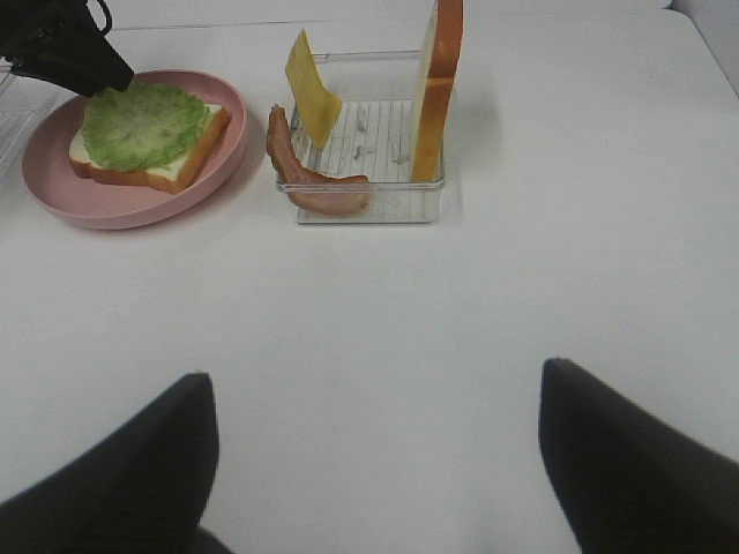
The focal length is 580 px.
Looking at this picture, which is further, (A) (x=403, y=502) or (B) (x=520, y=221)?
(B) (x=520, y=221)

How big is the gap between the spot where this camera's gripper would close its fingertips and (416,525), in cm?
23.9

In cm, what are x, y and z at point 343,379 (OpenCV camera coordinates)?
(-1.7, 8.2, 38.7)

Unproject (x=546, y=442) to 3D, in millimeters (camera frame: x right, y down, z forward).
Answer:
(35, 37, 115)

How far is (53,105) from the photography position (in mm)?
608

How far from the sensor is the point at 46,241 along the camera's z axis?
0.48 metres

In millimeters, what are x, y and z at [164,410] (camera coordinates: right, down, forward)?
(-34, 26, 96)

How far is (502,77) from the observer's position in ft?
1.95

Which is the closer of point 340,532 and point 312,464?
point 340,532

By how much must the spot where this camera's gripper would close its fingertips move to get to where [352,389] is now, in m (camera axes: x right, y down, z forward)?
(-0.011, 0.057, 0.261)

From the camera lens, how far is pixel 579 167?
50.3cm

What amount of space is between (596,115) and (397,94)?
0.624 feet

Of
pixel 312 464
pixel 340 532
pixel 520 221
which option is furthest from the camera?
pixel 520 221

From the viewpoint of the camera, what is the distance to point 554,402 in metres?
0.11

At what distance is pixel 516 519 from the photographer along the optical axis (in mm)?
324

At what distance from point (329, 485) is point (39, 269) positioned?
0.976 ft

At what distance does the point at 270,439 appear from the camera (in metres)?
0.36

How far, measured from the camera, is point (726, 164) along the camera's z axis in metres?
0.49

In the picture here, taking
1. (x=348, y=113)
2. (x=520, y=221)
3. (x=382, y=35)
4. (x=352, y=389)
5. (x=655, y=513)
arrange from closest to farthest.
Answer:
1. (x=655, y=513)
2. (x=352, y=389)
3. (x=520, y=221)
4. (x=348, y=113)
5. (x=382, y=35)

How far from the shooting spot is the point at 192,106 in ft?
1.78

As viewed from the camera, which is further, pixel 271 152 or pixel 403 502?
pixel 271 152

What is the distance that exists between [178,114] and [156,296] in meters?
0.19

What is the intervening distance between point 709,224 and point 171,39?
58.8 cm

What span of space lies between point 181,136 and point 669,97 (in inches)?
17.98

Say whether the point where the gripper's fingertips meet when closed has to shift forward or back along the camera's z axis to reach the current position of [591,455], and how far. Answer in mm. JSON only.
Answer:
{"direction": "back", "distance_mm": 25}

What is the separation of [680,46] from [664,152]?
6.96 inches

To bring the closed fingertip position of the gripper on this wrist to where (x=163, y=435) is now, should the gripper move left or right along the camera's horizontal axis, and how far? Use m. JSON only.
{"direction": "left", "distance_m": 0.032}
